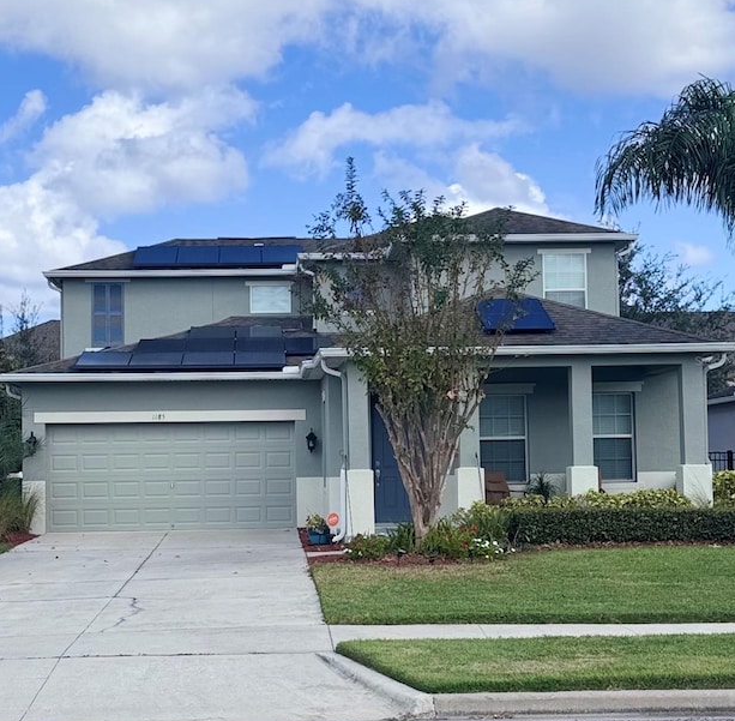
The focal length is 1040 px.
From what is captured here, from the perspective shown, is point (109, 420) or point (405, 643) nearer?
point (405, 643)

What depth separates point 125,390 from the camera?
20.3 m

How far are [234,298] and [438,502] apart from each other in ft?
39.6

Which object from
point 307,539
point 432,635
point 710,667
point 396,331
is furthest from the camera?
point 307,539

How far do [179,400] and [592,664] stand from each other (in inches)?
526

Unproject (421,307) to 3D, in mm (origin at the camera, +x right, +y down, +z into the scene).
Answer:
(789, -772, 15222)

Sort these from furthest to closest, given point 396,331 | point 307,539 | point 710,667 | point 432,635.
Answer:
point 307,539 > point 396,331 > point 432,635 > point 710,667

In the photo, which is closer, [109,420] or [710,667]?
[710,667]

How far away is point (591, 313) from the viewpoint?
19095 mm

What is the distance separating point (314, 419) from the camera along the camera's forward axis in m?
20.5

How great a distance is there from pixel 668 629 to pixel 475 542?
175 inches

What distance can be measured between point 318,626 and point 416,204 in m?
6.95

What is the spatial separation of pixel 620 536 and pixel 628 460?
4218 mm

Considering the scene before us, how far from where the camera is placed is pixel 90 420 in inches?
796

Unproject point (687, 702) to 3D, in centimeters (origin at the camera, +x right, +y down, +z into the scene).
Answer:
(231, 247, 752)

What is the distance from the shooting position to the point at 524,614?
10.5 metres

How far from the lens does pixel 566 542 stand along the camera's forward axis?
1569 centimetres

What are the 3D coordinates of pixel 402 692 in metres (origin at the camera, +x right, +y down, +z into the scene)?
(0.26, 2.45, 7.67)

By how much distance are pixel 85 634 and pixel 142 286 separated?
1612cm

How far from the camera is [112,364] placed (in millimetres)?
20433

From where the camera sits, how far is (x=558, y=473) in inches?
773

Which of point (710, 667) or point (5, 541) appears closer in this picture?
point (710, 667)

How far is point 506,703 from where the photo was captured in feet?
24.6
